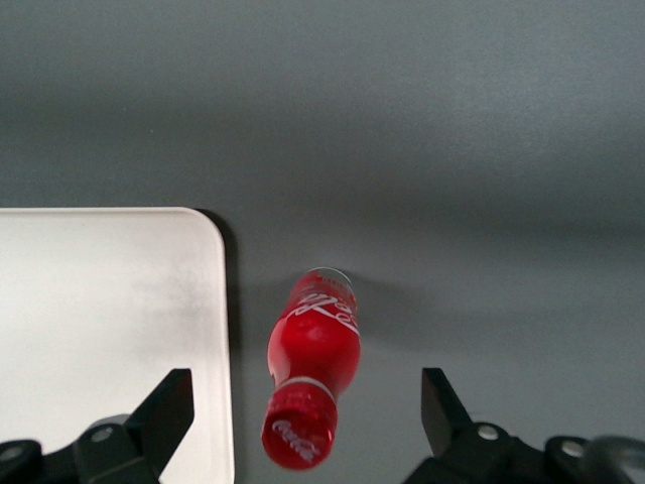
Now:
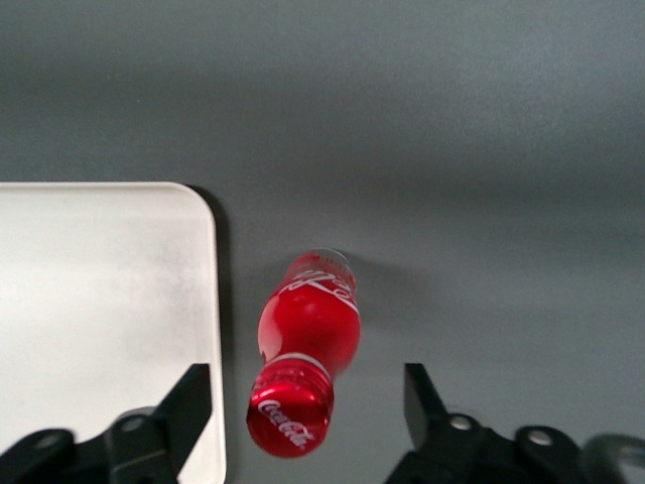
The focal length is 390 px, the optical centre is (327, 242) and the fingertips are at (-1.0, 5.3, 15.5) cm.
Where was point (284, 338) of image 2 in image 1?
[292, 362]
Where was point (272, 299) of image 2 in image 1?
[280, 322]
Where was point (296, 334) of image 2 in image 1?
[303, 358]
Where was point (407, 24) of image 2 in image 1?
[403, 59]
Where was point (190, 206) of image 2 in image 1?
[200, 229]
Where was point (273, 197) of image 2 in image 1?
[278, 220]
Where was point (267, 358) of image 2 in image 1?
[277, 380]
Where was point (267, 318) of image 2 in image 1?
[276, 341]
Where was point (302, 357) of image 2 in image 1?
[308, 381]
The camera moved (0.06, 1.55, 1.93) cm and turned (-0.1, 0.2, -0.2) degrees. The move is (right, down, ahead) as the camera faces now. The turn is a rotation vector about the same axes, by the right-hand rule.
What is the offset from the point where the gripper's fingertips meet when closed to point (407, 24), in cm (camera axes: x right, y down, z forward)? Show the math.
In image 1: (403, 59)
Lens distortion: small
Corrected for the turn = (403, 59) rotated by (0.1, -0.2, 0.2) degrees = (402, 59)
Shift in y = 59 - 24 = 35 px
Pixels from centre = 59 - 242 = -183 px
Depth = (focal length * move down - pixels from centre * move ahead) / shift = (390 * 1.55 - (-183) * 1.93) / 35 = (604.5 - (-353.19)) / 35 = 957.69 / 35 = 27.4 cm
Right of the camera ~ 5.7 cm
Down from the camera ~ -15.5 cm
From the fingertips = (right, down, depth) - fingertips = (5.7, -15.5, 27.4) - (-1.0, 5.3, 15.5) = (6.7, -20.8, 11.9) cm
Would closing now pinch that exact spot? no
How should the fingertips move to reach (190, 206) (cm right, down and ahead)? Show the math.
In image 1: (200, 229)
Lens distortion: small
Corrected for the turn = (200, 229) rotated by (0.1, -0.2, 0.2) degrees = (199, 228)
Shift in y = 228 - 206 = 22 px
Pixels from centre = 228 - 242 = -14 px
Depth = (focal length * move down - pixels from centre * move ahead) / shift = (390 * 1.55 - (-14) * 1.93) / 22 = (604.5 - (-27.02)) / 22 = 631.52 / 22 = 28.7 cm
Right of the camera = (x - centre x) * depth / focal length = (190 - 327) * 28.7 / 390 = -10.1 cm
Down from the camera = (y - centre y) * depth / focal length = (206 - 242) * 28.7 / 390 = -2.6 cm
From the fingertips = (right, down, depth) - fingertips = (-10.1, -2.6, 28.7) - (-1.0, 5.3, 15.5) = (-9.1, -7.9, 13.2) cm
Would closing now pinch that exact spot? no
